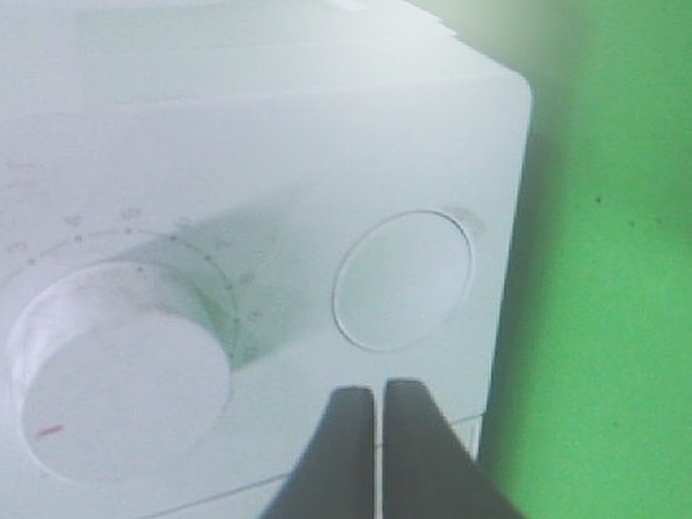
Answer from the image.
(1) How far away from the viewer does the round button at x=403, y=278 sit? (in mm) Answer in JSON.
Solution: {"answer_mm": 166}
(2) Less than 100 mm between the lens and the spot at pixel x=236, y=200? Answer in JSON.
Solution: {"answer": false}
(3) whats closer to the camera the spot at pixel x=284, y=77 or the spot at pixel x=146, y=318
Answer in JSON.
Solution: {"answer": "spot at pixel x=146, y=318"}
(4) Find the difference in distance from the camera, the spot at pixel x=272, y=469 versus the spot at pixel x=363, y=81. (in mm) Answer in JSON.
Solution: {"answer_mm": 25}
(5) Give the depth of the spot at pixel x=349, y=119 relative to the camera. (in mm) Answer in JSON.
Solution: {"answer_mm": 147}
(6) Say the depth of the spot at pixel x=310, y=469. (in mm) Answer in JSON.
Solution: {"answer_mm": 91}
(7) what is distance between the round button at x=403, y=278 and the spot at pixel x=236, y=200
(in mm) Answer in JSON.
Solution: {"answer_mm": 41}
